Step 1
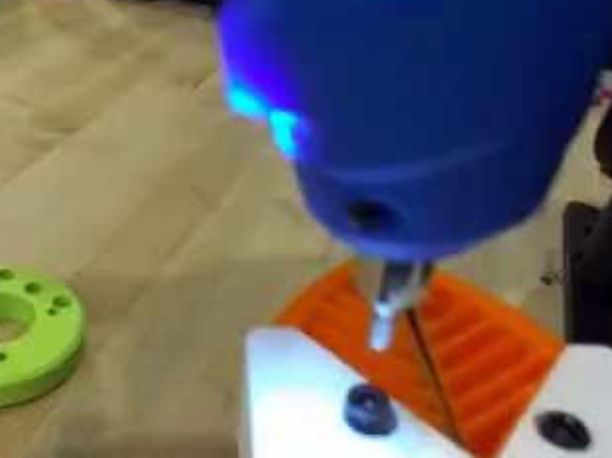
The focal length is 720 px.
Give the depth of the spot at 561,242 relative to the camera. 22.1 inches.
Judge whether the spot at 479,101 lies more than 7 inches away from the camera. No.
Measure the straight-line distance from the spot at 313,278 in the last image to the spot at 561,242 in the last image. 8.2 inches.
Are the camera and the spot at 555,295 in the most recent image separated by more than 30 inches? No.
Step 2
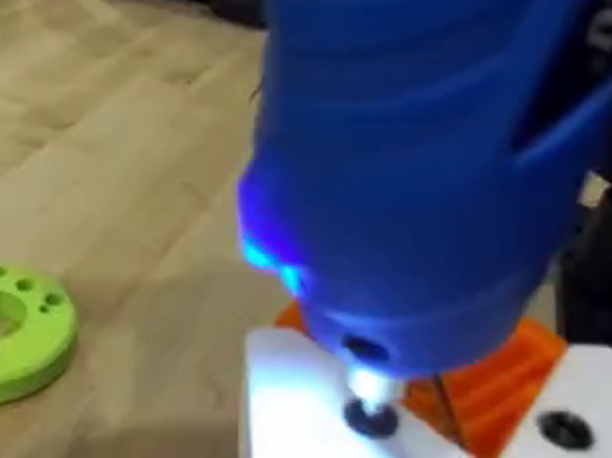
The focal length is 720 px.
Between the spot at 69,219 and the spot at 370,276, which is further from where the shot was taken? The spot at 69,219.
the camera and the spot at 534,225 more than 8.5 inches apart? No.
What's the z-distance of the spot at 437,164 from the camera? 4.2 inches.
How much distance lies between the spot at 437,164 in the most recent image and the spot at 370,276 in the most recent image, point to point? 0.9 inches.
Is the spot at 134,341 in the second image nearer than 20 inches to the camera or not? Yes.
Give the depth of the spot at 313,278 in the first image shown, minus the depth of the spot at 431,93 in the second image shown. 14.2 inches.
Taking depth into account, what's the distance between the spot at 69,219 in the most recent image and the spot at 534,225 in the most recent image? 15.2 inches.
